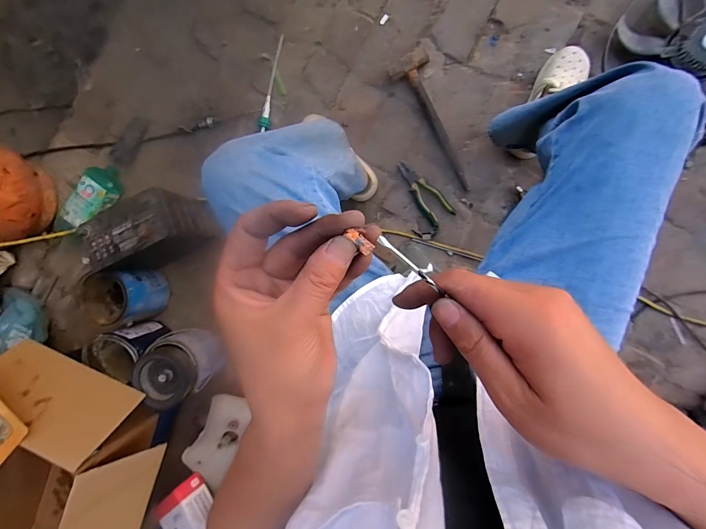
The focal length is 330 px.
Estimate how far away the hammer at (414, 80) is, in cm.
81.8
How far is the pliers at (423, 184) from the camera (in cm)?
84.2
